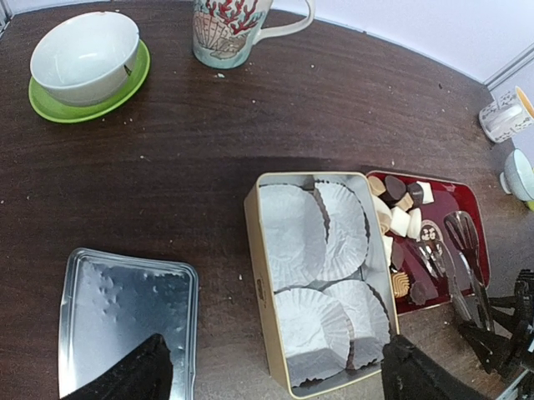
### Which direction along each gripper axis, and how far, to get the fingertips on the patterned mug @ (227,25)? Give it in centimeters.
Left 5.3 centimetres; up 16.0 centimetres; forward 24.2 centimetres.

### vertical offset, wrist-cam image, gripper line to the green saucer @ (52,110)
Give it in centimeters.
Up 9.1 centimetres.

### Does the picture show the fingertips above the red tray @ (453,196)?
No.

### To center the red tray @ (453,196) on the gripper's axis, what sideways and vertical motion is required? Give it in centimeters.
Right 27.5 centimetres; down 5.0 centimetres.

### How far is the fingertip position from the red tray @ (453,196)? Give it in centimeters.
Approx. 40.4 centimetres.

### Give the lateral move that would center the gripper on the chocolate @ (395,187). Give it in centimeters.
Right 14.2 centimetres.

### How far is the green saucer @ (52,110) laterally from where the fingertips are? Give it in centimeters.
Left 24.0 centimetres.

